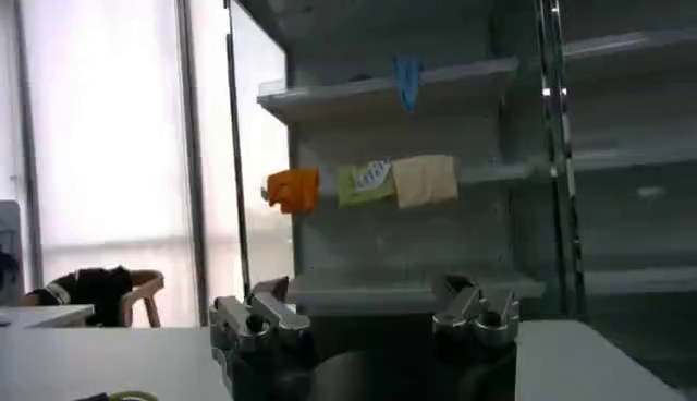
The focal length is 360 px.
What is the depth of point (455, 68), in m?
1.175
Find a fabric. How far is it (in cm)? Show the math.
Location: (425, 173)
Edges: (396, 184), (455, 175)
Span in the image = sqrt((455 - 396)^2 + (184 - 175)^2) = 60 px
Physical span ≈ 18.7 cm
Depth = focal length * physical span / span in the image = 360 * 18.7 / 60 = 112.2 cm
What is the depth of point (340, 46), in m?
1.621
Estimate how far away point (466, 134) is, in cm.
149.9
